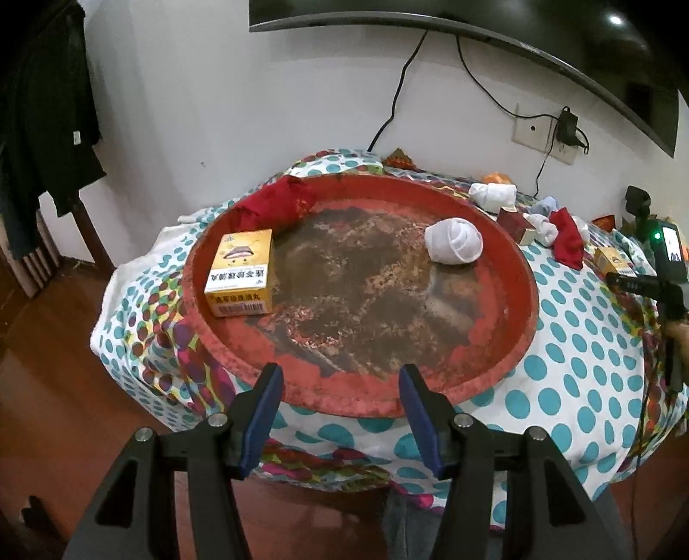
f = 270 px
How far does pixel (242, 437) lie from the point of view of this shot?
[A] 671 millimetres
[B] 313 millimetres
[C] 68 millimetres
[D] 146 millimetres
[C]
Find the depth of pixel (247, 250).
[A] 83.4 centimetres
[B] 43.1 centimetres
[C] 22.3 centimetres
[C]
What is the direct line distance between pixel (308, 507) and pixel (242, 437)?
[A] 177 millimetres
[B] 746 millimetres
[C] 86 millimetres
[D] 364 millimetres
[B]
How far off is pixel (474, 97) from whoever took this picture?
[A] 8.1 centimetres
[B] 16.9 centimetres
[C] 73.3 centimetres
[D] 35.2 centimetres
[D]
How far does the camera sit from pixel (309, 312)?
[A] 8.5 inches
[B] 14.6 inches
[A]
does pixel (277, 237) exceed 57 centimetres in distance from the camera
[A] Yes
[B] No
[B]
